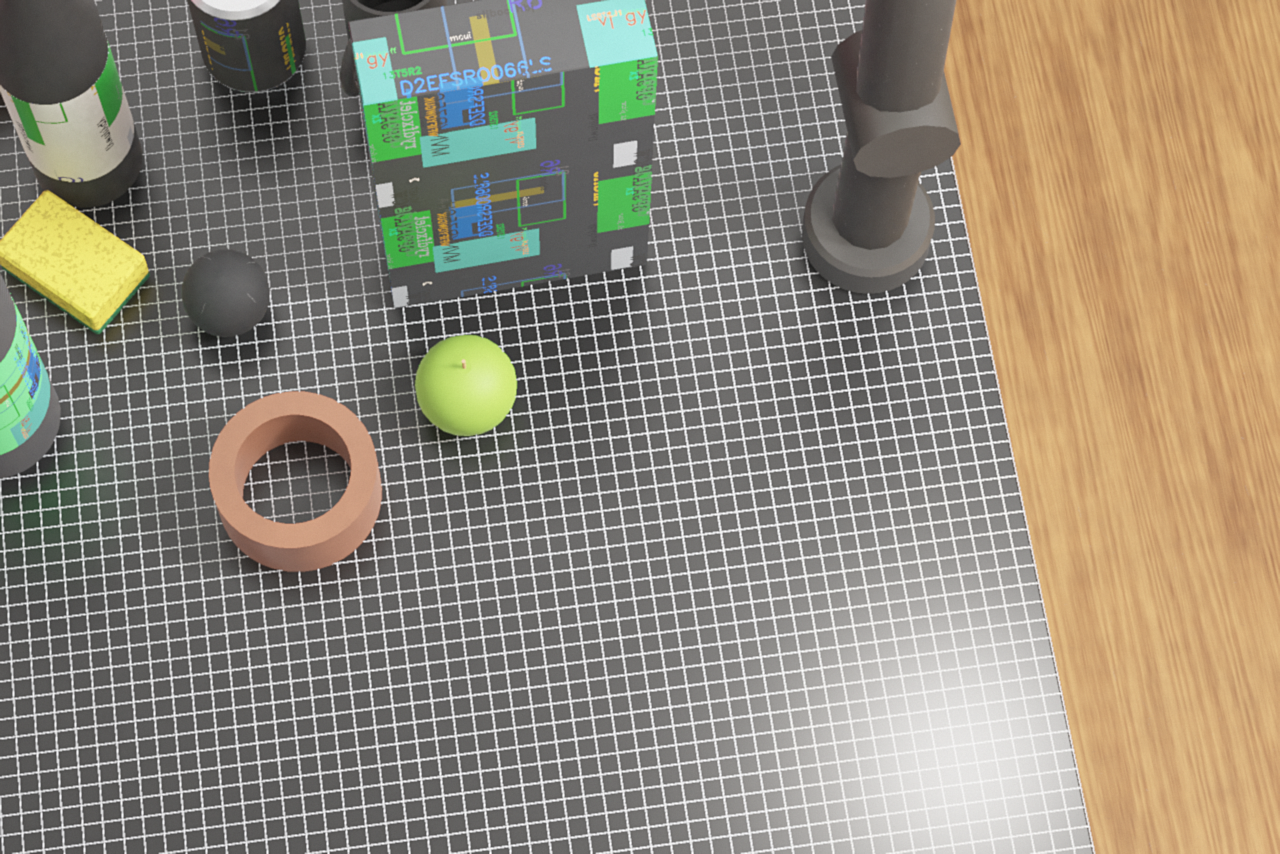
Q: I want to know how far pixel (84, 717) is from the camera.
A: approximately 1.79 m
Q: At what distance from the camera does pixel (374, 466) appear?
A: approximately 1.81 m
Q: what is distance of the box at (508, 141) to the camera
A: approximately 1.71 m
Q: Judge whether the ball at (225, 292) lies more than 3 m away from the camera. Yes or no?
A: no
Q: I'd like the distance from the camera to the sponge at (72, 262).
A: approximately 1.88 m
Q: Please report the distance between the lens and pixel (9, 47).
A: approximately 1.74 m
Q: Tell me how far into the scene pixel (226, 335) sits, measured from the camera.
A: approximately 1.87 m
